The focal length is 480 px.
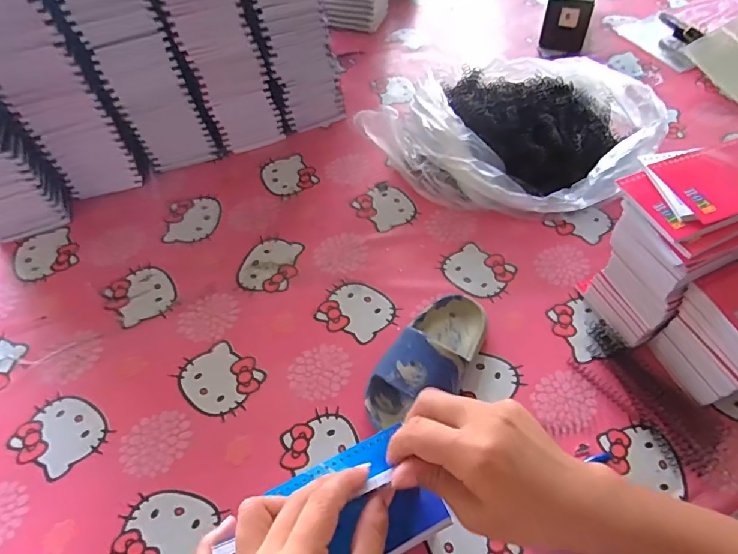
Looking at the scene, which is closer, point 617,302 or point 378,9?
point 617,302

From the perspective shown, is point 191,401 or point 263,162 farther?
point 263,162

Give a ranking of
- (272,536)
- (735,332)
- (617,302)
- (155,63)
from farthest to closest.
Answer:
(155,63), (617,302), (735,332), (272,536)

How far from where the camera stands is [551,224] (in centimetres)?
61.6

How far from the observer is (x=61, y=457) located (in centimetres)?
49.1

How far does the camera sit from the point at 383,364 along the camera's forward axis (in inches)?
18.84

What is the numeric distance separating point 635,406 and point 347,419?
293 millimetres

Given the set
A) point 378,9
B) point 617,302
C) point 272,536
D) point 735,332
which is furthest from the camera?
point 378,9

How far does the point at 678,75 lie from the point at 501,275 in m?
0.549

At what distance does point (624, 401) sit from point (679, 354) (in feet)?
0.235

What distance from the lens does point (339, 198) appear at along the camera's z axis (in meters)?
0.671

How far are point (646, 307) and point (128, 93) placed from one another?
64.8cm

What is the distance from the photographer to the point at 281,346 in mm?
542

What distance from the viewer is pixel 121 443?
19.41 inches

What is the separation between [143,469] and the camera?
47.4cm

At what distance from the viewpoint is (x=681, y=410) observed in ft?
1.486

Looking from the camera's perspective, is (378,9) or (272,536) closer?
(272,536)

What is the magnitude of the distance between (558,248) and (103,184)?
0.612 metres

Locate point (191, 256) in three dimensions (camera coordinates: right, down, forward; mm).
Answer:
(-222, -26, 627)

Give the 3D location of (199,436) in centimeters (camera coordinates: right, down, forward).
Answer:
(-16.6, 15.8, 49.1)

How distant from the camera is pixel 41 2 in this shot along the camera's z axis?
20.34 inches

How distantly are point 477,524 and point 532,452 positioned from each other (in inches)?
1.99

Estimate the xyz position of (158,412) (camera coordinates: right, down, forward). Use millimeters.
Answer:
(-213, 139, 511)
